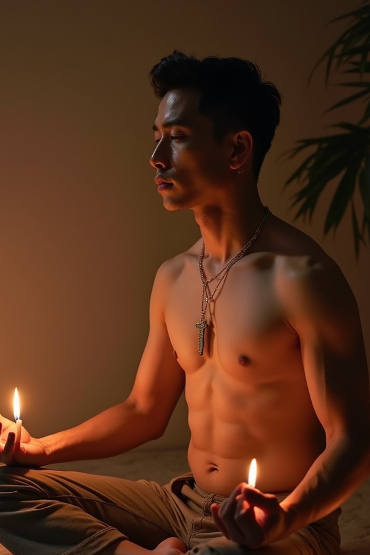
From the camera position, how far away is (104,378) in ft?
10.4

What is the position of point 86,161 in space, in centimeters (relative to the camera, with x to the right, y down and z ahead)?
(-38, -45, 306)

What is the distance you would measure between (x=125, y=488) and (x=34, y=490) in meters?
0.27

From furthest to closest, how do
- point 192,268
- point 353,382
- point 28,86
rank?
point 28,86
point 192,268
point 353,382

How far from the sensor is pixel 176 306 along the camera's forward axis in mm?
1916

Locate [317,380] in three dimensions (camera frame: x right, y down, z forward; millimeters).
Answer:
(263, 203, 1582)

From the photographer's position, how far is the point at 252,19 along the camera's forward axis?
3.23 meters

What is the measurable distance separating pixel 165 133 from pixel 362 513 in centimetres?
135

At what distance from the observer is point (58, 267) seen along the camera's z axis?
306cm

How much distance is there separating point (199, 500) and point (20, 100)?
5.79ft

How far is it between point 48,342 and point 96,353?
20 cm

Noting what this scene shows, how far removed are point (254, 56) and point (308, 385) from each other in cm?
197

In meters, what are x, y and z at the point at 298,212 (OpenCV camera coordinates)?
(0.46, -0.26, 3.24)

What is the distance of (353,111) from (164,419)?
1.90m

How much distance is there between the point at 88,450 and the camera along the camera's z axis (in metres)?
1.95

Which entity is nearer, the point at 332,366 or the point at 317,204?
the point at 332,366

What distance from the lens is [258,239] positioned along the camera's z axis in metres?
1.81

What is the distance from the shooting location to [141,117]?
3107 mm

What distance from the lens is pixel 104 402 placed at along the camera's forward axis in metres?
3.16

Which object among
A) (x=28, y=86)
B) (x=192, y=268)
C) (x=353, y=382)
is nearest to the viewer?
(x=353, y=382)

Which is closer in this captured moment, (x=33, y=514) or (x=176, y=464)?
(x=33, y=514)

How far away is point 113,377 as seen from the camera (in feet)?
10.4

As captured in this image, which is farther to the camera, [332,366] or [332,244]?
[332,244]
